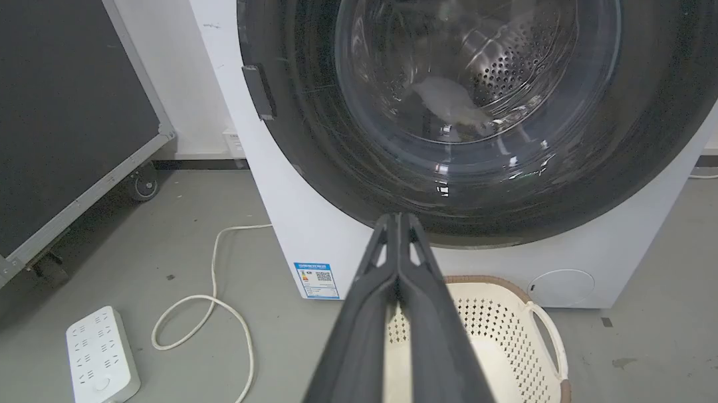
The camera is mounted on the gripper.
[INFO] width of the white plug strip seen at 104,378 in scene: 117 millimeters
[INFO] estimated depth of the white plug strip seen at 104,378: 571 millimeters
